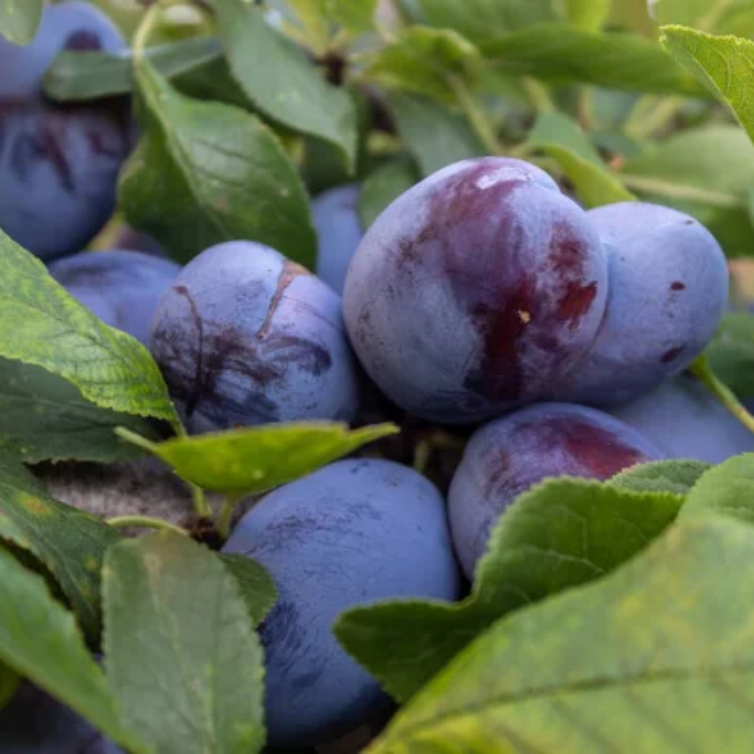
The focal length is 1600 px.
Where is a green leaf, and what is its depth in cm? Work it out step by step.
Pixel: (508, 577)
Endpoints: (360, 660), (670, 494)
Size in the image = √((670 − 360)² + (660 − 494)²) = 352 px
Real size ≈ 4.7 cm
Distance from the camera = focal length × real size / size in the image = 1600 × 4.7 / 352 = 21.4 cm
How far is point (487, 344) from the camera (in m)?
0.240
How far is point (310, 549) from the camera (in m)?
0.241
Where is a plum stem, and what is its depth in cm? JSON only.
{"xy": [741, 409], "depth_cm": 28.4}
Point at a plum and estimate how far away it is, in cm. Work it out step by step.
Pixel: (334, 575)
Endpoints: (285, 745), (379, 462)
Size in the image = √((379 − 285)² + (745 − 462)²) = 298 px
Real size ≈ 4.5 cm
Distance from the camera = focal length × real size / size in the image = 1600 × 4.5 / 298 = 24.2 cm
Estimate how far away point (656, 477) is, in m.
0.233
